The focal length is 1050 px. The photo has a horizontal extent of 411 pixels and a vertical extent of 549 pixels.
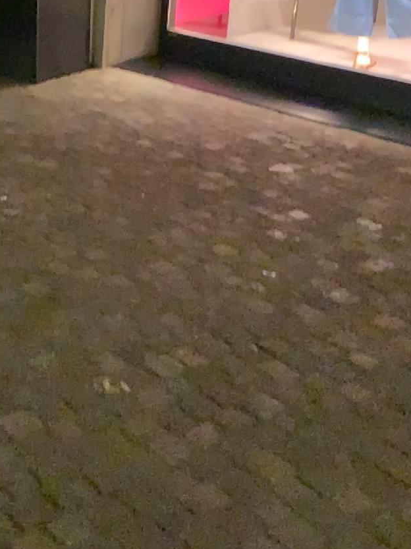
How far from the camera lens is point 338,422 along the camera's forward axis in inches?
108

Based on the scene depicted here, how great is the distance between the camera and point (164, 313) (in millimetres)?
3236

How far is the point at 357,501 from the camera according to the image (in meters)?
2.44

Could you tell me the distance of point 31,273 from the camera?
3.43 meters

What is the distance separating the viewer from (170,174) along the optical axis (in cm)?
438

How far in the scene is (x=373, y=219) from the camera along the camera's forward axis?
409 cm

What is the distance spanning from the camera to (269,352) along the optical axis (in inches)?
120

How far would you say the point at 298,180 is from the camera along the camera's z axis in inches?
176

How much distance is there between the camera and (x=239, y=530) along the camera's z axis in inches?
90.8
